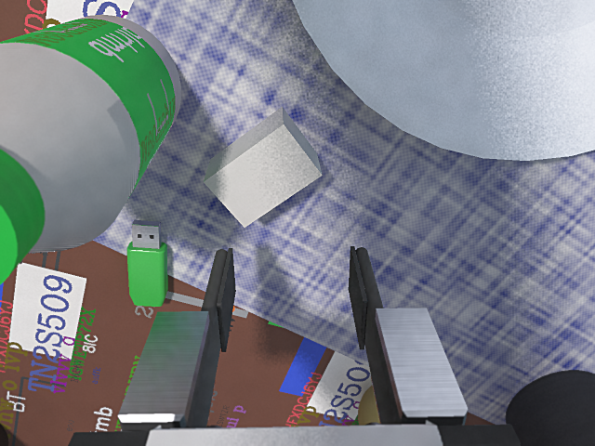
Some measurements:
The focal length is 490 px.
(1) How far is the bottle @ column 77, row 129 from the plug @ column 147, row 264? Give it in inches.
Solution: 4.8 in.
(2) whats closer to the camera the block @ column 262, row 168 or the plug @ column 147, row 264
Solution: The block.
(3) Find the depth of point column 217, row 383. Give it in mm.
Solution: 275 mm.
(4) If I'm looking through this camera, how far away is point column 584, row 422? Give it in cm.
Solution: 24.8 cm.
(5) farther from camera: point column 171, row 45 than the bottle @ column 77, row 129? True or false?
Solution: True.
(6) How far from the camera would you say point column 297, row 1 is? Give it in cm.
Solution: 16.3 cm.
